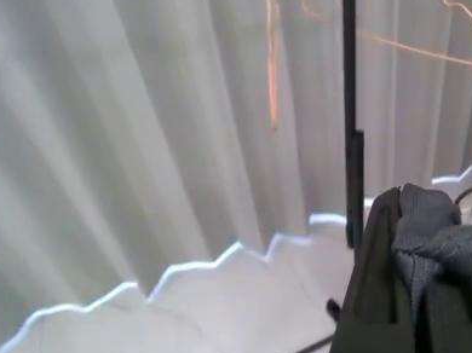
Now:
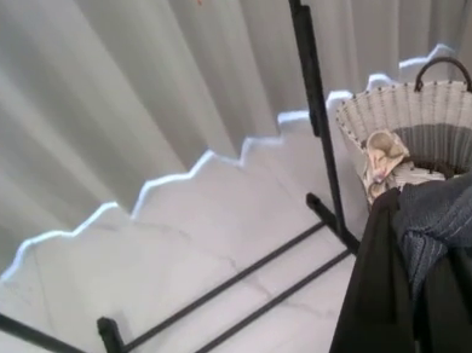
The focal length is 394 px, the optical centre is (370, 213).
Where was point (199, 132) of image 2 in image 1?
[232, 223]
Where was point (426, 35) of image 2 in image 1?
[461, 155]
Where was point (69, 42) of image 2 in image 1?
[135, 133]
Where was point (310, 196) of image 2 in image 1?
[331, 302]
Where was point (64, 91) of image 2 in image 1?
[118, 174]
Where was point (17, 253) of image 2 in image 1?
[25, 323]
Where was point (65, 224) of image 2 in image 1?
[81, 299]
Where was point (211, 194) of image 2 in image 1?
[231, 286]
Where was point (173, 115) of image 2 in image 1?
[212, 205]
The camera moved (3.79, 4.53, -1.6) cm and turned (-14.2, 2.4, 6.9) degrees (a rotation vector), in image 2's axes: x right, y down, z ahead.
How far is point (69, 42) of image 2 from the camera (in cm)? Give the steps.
Match in image 1: (135, 133)
Lens distortion: too large to triangulate
Estimated depth ≈ 101.6 cm
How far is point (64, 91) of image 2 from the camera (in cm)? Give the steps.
Match in image 1: (118, 174)
Lens distortion: too large to triangulate
Estimated depth ≈ 107.7 cm
